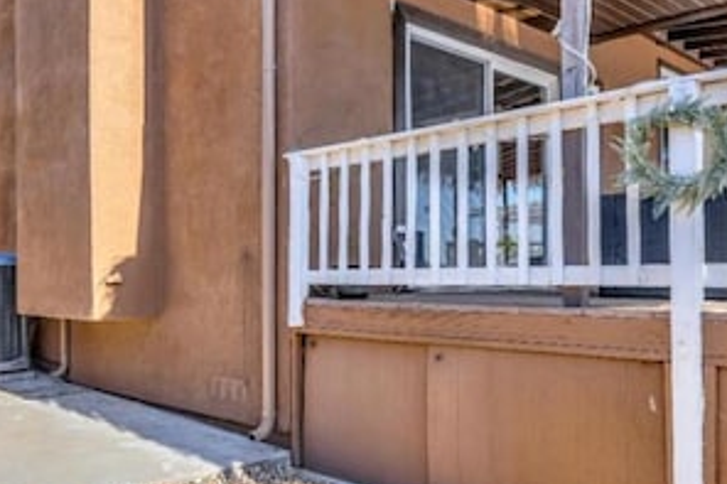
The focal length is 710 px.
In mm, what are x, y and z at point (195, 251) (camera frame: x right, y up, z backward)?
(-1330, -78, -5381)

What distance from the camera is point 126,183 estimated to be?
213 inches

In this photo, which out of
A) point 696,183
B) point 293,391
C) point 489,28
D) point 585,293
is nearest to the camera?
point 696,183

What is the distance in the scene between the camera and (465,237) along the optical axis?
3745mm

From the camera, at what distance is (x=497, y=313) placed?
357cm

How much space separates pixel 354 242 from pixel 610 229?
6.19 feet

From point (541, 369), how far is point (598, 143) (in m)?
1.05

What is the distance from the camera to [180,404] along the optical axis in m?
5.46

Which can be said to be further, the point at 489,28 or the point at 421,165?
the point at 489,28

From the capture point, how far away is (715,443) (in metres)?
2.96

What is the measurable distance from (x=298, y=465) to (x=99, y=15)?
12.2 ft

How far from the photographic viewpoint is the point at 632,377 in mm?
3247

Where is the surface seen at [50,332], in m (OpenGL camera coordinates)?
(-3.31, -0.96, -6.96)

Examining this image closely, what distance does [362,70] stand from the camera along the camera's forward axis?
5455 millimetres

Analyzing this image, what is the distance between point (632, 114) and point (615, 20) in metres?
4.98

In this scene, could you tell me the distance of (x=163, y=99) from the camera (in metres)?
5.66

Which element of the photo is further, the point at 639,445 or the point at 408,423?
the point at 408,423

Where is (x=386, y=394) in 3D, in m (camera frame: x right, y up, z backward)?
(0.10, -0.86, -4.06)

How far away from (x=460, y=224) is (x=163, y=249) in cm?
281

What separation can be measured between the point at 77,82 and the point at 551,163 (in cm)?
377

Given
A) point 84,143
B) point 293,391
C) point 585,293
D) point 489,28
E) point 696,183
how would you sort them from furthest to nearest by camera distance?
point 489,28
point 84,143
point 293,391
point 585,293
point 696,183

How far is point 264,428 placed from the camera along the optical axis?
15.9 ft

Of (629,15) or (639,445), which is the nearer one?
(639,445)
